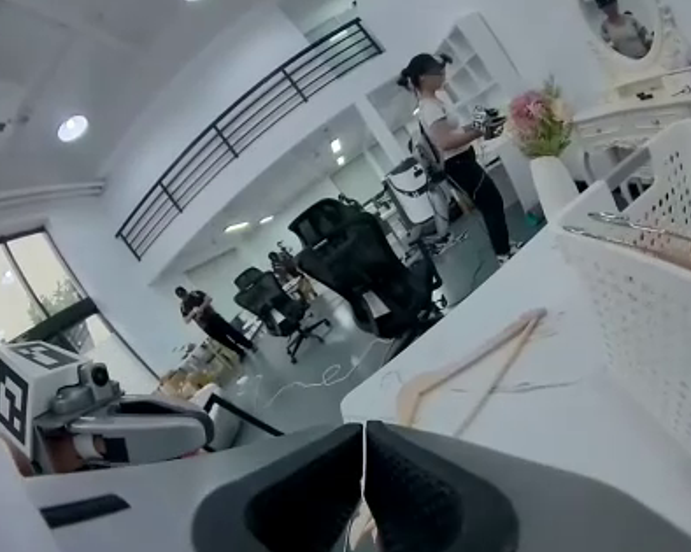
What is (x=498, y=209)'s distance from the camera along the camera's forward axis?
5.937ft

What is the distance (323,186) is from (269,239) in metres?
1.460

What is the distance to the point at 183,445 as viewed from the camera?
5.95 inches

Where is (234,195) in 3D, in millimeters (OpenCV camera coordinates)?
(-1898, -1381, 4324)

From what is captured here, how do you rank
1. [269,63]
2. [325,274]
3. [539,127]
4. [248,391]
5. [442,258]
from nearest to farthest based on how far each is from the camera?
1. [539,127]
2. [325,274]
3. [442,258]
4. [248,391]
5. [269,63]

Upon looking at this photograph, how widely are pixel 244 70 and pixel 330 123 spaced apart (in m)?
1.697

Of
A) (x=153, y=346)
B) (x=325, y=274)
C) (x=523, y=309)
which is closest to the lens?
(x=523, y=309)

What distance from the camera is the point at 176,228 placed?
445.7 cm

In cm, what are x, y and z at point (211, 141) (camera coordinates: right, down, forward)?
(-226.7, -228.2, 404.2)

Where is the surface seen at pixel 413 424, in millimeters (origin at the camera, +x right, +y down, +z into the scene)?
(104, 235, 373)

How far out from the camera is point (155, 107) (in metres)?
3.756

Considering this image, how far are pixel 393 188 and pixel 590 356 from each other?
3.621 metres

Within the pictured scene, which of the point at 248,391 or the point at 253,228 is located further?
the point at 253,228

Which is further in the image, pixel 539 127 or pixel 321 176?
pixel 321 176

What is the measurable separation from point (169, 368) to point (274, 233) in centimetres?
318.0

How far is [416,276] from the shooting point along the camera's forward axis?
1.401 m

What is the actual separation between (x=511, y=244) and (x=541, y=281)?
1.927 meters

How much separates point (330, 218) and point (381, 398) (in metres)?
0.894

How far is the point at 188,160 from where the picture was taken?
4.110m

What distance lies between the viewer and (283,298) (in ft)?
9.196

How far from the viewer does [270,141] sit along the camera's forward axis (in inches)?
160.50

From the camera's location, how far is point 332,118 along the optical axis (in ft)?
13.022

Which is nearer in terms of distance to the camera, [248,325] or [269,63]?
[269,63]
